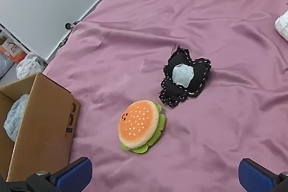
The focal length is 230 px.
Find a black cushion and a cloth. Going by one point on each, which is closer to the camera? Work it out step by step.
Black cushion: pixel (184, 77), depth ~ 25.8 cm
Cloth: pixel (266, 117), depth ~ 21.1 cm
Comparison: 21.1 < 25.8
Closer to the camera: cloth
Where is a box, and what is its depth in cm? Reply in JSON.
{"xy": [42, 123], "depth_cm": 27.6}
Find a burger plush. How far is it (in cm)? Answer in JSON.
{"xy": [141, 128], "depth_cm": 24.8}
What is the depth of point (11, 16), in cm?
105.0
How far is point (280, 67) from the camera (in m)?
0.231
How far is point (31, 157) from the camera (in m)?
0.252
